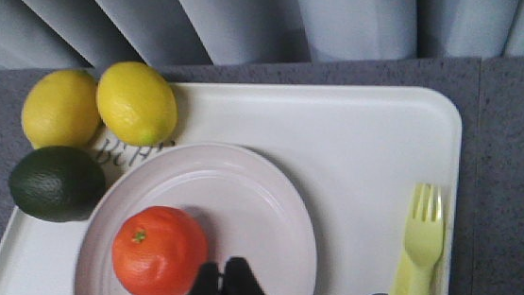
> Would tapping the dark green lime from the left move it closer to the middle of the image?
yes
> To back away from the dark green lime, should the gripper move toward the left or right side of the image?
right
